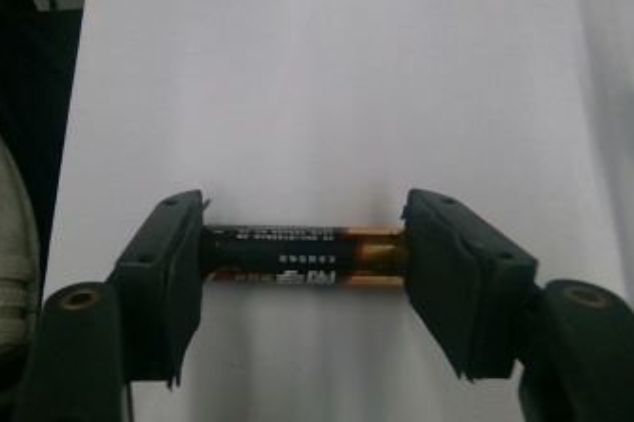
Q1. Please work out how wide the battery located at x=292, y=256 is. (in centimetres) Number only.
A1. 1.3

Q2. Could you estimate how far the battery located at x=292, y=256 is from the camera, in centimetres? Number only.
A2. 9.6

